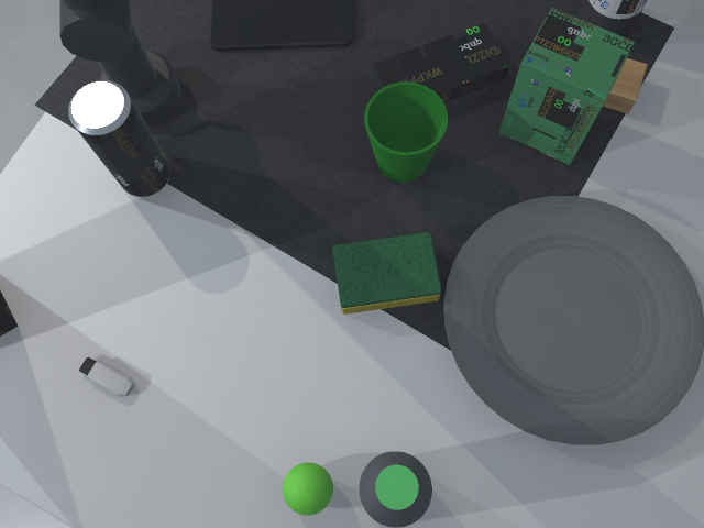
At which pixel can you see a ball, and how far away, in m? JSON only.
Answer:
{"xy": [308, 488], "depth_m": 0.590}

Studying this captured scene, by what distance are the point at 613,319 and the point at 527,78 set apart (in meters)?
0.233

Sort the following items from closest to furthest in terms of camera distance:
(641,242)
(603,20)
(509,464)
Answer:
1. (509,464)
2. (641,242)
3. (603,20)

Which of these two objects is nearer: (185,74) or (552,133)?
(552,133)

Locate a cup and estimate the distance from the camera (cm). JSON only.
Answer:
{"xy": [405, 129], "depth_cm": 72.5}

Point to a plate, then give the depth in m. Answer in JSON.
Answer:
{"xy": [574, 320], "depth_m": 0.667}

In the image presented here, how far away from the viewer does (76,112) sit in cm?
60.6

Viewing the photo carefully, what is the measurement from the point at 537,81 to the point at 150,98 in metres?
0.376

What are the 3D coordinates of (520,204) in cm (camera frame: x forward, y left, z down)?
(69.1, -16.2, -5.7)

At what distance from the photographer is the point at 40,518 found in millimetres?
1352

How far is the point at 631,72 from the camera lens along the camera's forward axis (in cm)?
72.4

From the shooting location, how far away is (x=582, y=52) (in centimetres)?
62.1

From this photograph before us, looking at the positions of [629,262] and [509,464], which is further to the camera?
[629,262]

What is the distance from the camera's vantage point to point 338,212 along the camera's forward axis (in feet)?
2.342

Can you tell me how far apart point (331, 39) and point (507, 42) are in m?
0.188

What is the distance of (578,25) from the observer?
630mm

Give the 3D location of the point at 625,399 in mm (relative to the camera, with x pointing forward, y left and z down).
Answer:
(636, -241, 120)

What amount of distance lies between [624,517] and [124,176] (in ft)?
1.770

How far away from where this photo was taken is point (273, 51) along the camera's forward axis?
0.777 m

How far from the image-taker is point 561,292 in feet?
2.218

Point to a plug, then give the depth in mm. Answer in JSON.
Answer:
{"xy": [107, 377], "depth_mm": 656}
